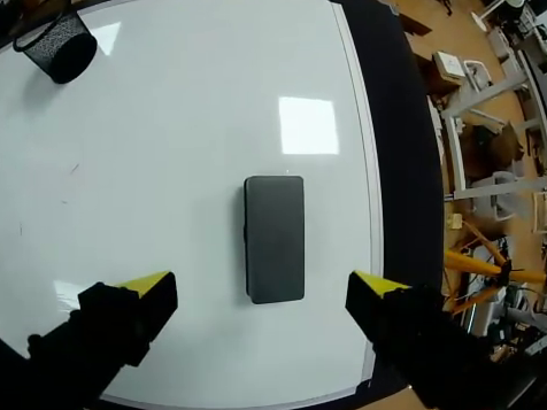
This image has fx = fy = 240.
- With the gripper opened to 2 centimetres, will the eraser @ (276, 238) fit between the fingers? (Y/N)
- N
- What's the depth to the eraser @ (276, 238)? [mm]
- approximately 190 millimetres
